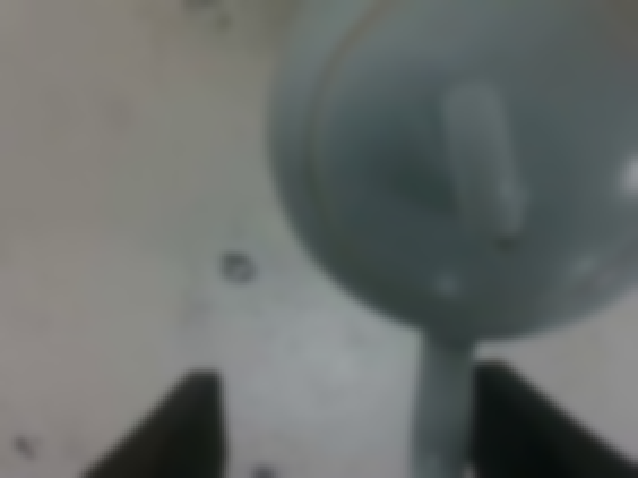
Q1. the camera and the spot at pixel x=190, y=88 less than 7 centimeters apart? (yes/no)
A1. No.

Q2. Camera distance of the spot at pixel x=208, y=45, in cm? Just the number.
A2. 15.8

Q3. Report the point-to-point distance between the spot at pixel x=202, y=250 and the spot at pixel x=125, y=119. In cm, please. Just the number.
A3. 4.2

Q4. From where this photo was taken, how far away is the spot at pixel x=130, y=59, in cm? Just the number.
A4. 16.3

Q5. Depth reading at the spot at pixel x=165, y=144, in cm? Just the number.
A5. 16.8

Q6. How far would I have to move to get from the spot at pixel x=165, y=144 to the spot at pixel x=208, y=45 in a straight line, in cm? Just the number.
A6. 3.0

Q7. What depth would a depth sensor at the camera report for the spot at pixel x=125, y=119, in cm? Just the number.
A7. 16.8

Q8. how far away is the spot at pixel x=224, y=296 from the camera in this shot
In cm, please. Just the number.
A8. 17.7

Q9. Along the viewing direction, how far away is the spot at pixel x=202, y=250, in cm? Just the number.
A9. 17.4

